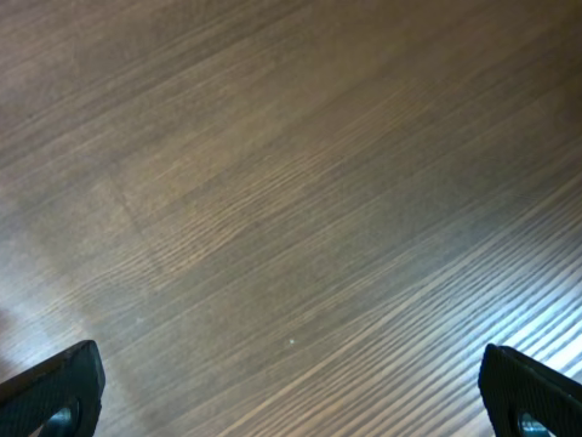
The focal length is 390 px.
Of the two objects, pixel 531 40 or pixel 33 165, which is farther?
pixel 531 40

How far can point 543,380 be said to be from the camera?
0.236ft

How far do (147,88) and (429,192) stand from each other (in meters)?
0.251

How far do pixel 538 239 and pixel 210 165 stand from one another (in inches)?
11.12

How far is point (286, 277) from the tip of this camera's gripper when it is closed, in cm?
22.1

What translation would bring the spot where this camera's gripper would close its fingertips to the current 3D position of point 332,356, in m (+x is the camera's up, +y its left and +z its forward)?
(-0.074, -0.031, 0.216)

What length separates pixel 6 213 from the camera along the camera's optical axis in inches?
12.31

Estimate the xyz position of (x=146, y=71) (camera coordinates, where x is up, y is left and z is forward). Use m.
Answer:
(0.123, 0.120, 0.329)

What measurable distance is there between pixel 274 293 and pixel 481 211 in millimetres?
186

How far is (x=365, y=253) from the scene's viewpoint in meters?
0.320

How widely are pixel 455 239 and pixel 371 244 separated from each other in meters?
0.071

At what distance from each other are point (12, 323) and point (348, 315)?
260 millimetres

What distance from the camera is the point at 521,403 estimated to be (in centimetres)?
7.9

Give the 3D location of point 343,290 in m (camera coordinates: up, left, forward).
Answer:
(-0.058, -0.043, 0.316)

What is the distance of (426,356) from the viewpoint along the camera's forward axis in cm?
31.3

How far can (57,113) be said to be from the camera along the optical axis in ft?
1.057

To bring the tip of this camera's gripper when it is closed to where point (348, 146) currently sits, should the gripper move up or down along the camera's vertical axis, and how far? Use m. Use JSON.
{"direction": "up", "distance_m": 0.095}

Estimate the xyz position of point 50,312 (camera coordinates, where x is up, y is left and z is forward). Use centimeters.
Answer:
(-7.3, 18.5, 30.6)

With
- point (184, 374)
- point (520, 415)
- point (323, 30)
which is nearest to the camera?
point (520, 415)

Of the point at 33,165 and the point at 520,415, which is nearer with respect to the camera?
the point at 520,415

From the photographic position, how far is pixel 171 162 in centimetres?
32.1

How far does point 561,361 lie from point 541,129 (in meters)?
0.197

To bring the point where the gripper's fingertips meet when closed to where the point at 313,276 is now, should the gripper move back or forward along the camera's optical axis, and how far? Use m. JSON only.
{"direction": "forward", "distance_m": 0.221}

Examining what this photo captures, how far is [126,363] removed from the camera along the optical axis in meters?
0.305

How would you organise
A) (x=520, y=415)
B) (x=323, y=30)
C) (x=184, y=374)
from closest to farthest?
(x=520, y=415) < (x=184, y=374) < (x=323, y=30)

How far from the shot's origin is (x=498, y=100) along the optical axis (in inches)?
13.30

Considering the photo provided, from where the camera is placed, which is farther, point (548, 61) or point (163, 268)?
point (548, 61)
